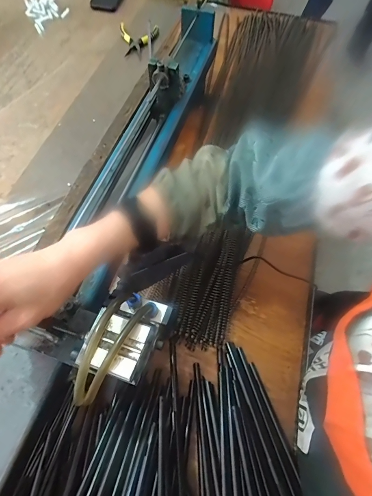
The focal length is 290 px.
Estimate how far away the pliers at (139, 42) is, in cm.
79.4
